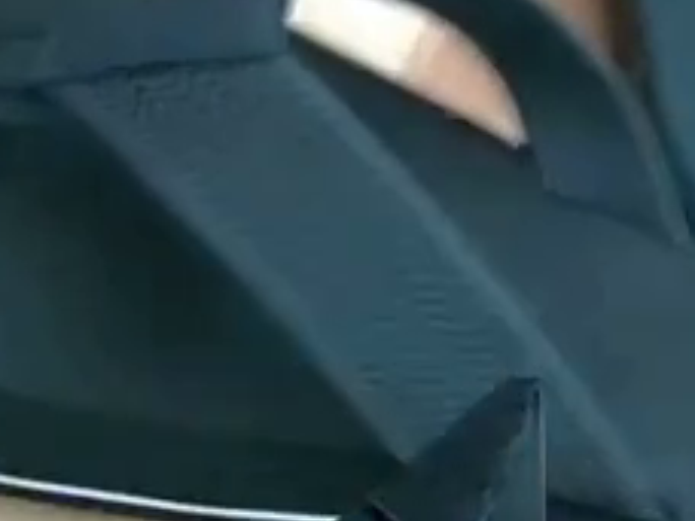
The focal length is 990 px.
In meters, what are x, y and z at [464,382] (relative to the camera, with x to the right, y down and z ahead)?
(0.019, 0.019, 0.156)

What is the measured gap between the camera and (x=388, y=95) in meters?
0.223

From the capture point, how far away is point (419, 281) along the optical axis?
157mm

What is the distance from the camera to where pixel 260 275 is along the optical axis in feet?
0.510

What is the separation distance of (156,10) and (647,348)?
0.115 m

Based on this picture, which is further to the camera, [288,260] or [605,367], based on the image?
[605,367]

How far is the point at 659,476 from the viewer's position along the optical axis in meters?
0.181

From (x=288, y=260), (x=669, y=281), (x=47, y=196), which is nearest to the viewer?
(x=288, y=260)

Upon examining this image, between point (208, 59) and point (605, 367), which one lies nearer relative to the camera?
point (208, 59)

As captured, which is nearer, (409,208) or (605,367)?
(409,208)

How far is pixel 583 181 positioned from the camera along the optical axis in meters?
0.220

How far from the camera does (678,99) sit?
241mm

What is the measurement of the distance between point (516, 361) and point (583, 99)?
3.16 inches

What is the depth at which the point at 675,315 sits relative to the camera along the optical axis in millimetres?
210

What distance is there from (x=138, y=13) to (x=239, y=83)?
2.2 centimetres

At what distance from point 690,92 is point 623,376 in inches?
3.43

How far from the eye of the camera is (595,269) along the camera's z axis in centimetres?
21.1

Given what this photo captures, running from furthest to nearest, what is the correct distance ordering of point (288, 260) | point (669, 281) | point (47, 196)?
point (669, 281)
point (47, 196)
point (288, 260)

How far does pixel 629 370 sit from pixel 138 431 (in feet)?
0.307

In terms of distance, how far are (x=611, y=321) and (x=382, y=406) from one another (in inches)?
2.81

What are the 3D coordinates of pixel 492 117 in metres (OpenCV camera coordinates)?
(0.037, -0.037, 0.251)

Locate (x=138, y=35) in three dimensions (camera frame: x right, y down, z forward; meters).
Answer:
(-0.032, -0.036, 0.169)

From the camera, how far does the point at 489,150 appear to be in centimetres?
22.2
